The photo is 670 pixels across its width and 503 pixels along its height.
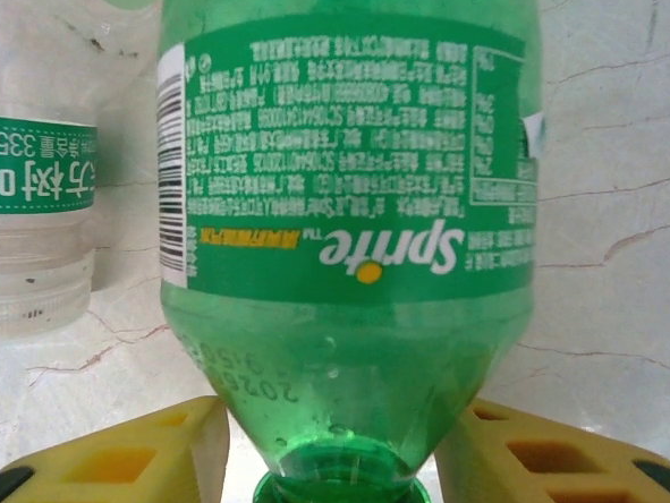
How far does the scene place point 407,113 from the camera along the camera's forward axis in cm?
5.7

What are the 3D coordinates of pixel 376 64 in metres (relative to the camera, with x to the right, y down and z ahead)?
(0.005, -0.024, 0.056)

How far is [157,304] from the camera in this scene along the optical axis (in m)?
0.119

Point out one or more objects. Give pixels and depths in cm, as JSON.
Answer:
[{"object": "green Sprite bottle", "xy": [350, 216], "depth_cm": 5.7}, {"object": "green label", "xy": [27, 205], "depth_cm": 8.7}]

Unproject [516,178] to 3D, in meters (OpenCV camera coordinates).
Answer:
(0.027, -0.011, 0.067)

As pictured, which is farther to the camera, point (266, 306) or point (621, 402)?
point (621, 402)

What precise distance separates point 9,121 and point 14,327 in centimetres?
4.3

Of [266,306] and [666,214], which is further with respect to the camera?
[666,214]

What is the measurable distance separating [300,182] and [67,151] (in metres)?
0.064

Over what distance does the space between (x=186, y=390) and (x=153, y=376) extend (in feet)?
0.034

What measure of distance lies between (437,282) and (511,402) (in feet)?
0.206

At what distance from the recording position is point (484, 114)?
0.061 metres

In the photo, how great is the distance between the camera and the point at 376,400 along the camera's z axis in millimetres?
65

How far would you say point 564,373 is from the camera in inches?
4.11

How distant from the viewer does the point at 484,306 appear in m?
0.064

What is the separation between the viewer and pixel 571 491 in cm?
5.8

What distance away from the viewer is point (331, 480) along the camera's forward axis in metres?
0.073

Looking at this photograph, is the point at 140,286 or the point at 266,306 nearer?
the point at 266,306
